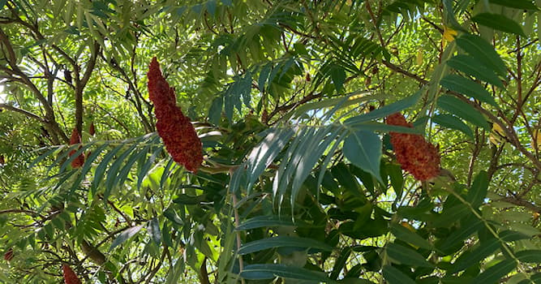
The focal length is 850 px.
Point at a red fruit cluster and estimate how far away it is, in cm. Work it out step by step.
Pixel: (173, 122)
Edges: (150, 62), (195, 172)
Span in pixels = √((195 - 150)² + (172 - 62)²) = 119 px
Physical span ≈ 16.0 cm
Depth = focal length · physical span / span in pixels = 850 · 16.0 / 119 = 114.3 cm
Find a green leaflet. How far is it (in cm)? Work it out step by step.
Pixel: (282, 243)
Edges: (240, 247), (332, 247)
Span in pixels = 332 - 240 = 92 px
Physical span ≈ 11.0 cm
Depth = focal length · physical span / span in pixels = 850 · 11.0 / 92 = 101.6 cm
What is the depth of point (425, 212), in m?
1.153
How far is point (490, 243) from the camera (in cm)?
107.0
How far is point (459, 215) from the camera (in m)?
1.134
